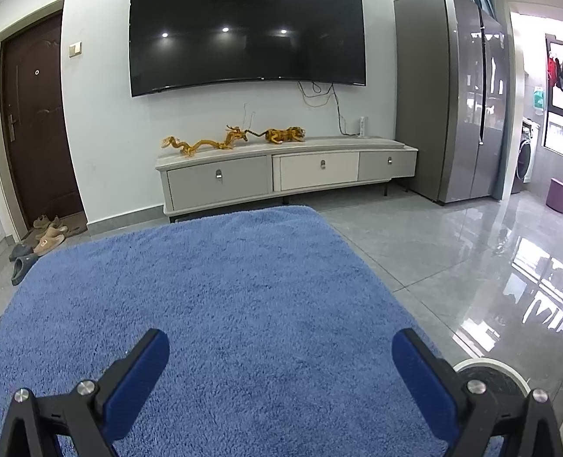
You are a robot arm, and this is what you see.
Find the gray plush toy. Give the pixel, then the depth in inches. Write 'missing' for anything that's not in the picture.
missing
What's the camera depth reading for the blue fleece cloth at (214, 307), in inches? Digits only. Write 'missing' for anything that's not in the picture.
10.9
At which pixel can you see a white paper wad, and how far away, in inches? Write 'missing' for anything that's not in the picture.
missing
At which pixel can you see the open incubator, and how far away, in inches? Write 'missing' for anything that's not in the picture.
missing
